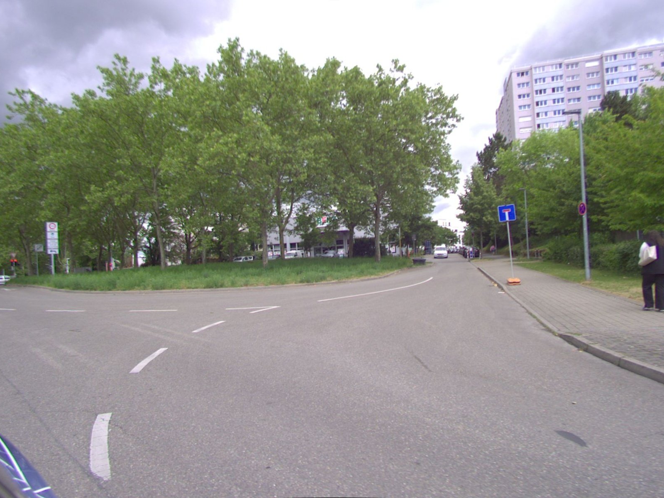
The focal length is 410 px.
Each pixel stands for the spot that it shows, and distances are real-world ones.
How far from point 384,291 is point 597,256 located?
11275 mm

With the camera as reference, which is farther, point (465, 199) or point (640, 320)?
point (465, 199)

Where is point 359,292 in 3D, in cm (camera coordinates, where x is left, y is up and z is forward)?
(-111, -169, 1645)

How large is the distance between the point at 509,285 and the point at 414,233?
39.5m

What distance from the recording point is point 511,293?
14242 mm

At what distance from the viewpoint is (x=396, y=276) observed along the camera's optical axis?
27.8 metres

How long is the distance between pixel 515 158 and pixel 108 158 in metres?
37.9

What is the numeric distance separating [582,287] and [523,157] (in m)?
32.7

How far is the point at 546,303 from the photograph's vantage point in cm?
1105

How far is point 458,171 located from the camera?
108 ft

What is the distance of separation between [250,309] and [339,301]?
2.97m

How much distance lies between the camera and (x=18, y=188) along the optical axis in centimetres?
2748

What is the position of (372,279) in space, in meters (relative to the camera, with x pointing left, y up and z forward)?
(-2.31, -1.65, 23.37)

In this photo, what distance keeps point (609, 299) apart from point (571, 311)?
5.90ft

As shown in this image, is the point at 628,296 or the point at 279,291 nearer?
the point at 628,296

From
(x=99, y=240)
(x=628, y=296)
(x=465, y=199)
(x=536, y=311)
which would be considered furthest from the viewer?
(x=99, y=240)

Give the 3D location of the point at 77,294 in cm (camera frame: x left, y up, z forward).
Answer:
(1185, -206, 1945)

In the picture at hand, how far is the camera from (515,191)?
146 ft

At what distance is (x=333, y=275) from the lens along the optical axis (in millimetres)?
23971

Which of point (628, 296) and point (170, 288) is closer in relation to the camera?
point (628, 296)

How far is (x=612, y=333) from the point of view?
22.8 feet

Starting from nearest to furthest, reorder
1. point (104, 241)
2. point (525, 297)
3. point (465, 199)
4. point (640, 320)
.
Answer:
point (640, 320)
point (525, 297)
point (465, 199)
point (104, 241)

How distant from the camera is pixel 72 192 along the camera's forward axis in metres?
30.8
